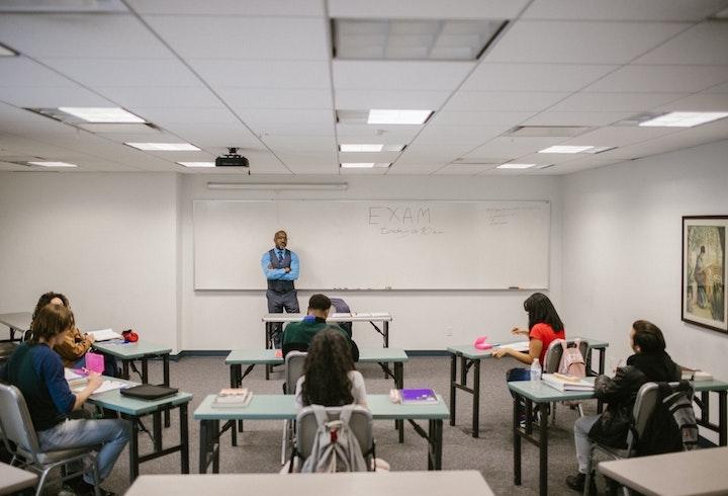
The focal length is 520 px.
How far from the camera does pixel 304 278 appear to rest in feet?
25.3

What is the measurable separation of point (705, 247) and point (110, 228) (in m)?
7.27

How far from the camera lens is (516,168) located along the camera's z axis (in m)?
6.82

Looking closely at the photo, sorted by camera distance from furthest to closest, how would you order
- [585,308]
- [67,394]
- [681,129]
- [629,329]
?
1. [585,308]
2. [629,329]
3. [681,129]
4. [67,394]

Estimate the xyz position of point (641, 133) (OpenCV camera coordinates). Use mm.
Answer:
(2250, -931, 4234)

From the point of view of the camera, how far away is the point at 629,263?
19.5 feet

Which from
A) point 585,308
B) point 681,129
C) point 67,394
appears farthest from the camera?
point 585,308

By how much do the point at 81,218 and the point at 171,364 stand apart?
2.47 meters

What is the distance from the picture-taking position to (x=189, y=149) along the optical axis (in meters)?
5.23

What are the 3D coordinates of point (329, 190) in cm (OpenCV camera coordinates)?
(-52, -84, 772)

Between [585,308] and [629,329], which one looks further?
[585,308]

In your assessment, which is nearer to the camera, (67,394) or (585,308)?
(67,394)

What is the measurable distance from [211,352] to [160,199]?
236cm

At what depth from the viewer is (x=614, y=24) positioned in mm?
2014

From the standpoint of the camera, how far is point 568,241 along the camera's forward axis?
25.1 feet

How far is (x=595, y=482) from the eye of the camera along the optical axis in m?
3.76

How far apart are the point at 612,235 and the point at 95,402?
18.7 ft

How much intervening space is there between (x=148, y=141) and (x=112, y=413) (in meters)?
2.43

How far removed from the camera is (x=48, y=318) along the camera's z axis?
318 cm

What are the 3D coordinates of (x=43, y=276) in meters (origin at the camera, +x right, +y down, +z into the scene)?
(-4.59, 0.41, 7.50)

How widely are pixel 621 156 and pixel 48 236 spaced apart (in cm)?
758

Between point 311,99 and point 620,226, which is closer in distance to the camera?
point 311,99

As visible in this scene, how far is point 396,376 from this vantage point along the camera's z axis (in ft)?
15.3
